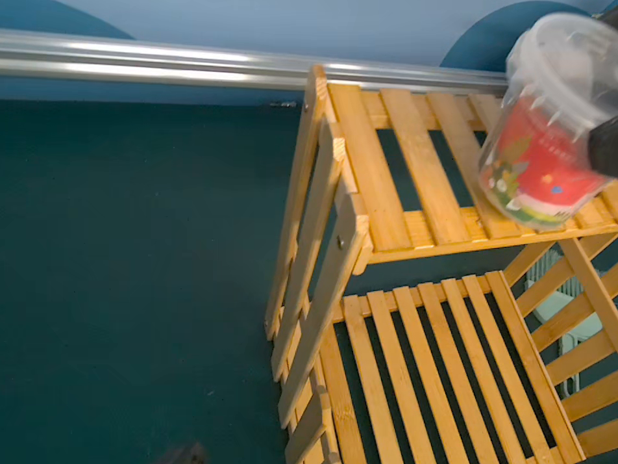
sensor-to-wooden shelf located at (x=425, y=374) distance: 42.4 centimetres
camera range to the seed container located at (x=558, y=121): 13.4 centimetres
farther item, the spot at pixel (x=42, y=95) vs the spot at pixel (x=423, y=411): The spot at pixel (x=42, y=95)
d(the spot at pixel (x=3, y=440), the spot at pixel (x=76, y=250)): 14.9 centimetres
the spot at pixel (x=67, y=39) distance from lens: 48.3 centimetres
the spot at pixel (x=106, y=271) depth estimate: 46.0 centimetres
